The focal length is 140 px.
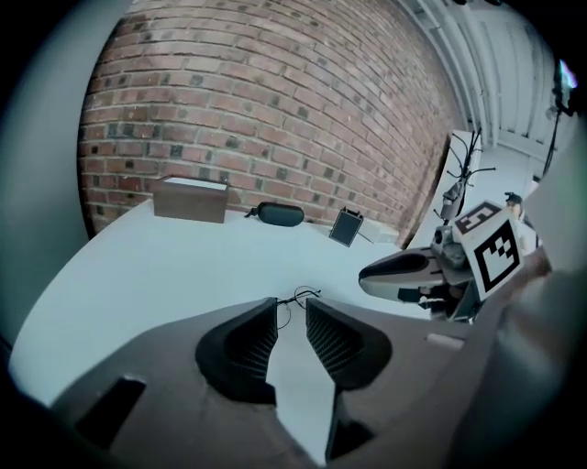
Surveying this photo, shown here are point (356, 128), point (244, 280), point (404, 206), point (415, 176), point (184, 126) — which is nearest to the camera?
point (244, 280)

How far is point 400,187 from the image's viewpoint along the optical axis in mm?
758

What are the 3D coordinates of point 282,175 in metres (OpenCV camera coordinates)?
(-0.039, -0.206, 0.485)

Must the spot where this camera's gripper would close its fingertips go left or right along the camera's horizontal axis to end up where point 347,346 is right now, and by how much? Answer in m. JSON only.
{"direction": "right", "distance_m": 0.021}

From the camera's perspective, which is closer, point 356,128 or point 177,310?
point 177,310

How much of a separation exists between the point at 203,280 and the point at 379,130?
2.813 ft

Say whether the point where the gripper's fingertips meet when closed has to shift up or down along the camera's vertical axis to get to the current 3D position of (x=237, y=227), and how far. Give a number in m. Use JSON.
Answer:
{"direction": "up", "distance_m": 0.064}

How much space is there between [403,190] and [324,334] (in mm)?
1072

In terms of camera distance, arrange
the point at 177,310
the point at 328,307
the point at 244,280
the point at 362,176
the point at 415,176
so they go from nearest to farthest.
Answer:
the point at 328,307 < the point at 177,310 < the point at 244,280 < the point at 362,176 < the point at 415,176

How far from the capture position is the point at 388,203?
786 mm

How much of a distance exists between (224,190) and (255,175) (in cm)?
15.6

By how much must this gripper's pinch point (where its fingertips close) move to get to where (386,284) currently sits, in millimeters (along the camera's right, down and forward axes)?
(99, 8, 26)

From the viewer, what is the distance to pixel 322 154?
494 millimetres

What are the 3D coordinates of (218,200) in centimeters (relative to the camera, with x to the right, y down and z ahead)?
(-19.5, -8.2, 33.1)

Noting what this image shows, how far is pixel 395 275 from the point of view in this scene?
13.8 cm

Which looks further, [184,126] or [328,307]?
[184,126]

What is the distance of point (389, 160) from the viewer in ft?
2.042

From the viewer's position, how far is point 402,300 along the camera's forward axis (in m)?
0.127

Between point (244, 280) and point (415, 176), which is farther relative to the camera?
point (415, 176)

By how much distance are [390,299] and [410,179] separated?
103.8cm

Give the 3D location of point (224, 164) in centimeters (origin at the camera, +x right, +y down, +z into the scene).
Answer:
(-22.5, -21.8, 39.6)

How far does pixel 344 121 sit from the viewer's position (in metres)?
0.449

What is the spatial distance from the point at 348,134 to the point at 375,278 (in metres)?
0.583

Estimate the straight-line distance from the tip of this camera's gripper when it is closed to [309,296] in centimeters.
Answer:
14.8

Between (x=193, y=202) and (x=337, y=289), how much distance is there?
40.4 cm

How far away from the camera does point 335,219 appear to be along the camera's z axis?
2.227ft

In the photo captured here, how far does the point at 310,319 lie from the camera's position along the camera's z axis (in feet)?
0.315
